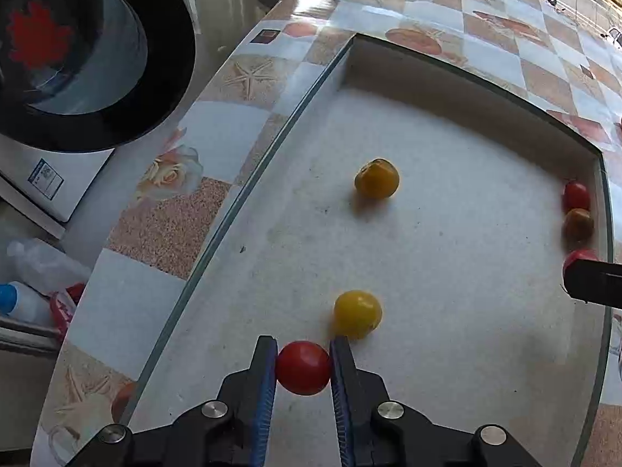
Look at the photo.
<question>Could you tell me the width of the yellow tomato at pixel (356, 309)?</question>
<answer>0.9 inches or so.</answer>
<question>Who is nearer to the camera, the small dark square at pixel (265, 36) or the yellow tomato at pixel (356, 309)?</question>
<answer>The yellow tomato is closest.</answer>
